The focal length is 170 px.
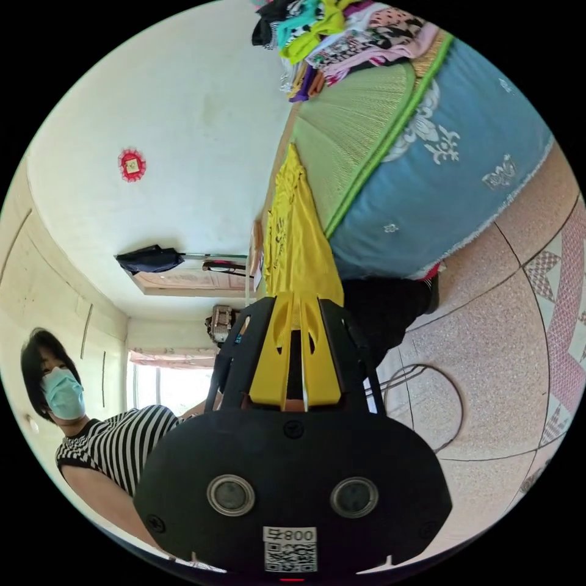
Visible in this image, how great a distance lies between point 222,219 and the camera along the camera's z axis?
1.654m

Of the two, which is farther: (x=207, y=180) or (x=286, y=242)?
(x=207, y=180)

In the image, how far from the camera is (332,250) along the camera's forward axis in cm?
40.0

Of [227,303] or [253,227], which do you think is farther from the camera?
[227,303]

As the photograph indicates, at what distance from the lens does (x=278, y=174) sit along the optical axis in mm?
906

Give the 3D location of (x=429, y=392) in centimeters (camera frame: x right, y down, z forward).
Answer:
(72.7, 50.8, 67.6)

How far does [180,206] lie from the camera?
1.368 metres

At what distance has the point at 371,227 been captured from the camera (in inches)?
12.46

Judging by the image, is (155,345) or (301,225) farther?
(155,345)

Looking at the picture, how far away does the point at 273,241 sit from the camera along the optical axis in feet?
3.510

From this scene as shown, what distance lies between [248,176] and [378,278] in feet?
4.712

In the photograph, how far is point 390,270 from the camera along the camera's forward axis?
47.6 cm

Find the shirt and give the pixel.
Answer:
(296, 244)

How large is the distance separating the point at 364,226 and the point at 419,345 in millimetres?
825

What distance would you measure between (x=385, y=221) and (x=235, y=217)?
5.764 feet

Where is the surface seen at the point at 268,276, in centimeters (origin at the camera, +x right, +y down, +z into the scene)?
(-18.0, -14.9, 112.7)

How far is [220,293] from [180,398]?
9.253 feet

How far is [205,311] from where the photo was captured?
139.44 inches
